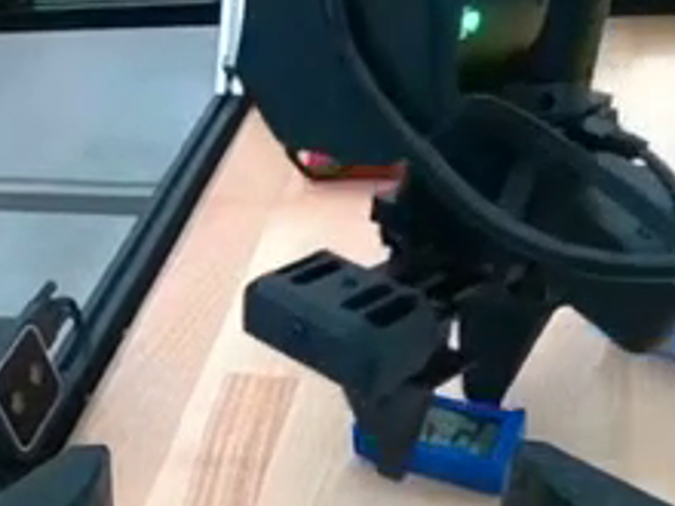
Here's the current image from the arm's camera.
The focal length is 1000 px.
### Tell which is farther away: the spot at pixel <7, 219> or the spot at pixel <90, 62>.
My answer is the spot at pixel <90, 62>.

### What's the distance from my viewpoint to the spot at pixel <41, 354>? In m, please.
Approximately 0.42m.

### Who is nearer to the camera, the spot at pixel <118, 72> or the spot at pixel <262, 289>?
The spot at pixel <262, 289> sits closer.

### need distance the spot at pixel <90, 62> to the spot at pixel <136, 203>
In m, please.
Estimated: 0.78m.

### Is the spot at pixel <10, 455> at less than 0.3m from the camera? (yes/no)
No.

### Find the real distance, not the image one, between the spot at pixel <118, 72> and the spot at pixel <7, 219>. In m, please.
I'd say 0.69m.

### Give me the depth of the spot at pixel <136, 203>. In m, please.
Looks like 2.11m.

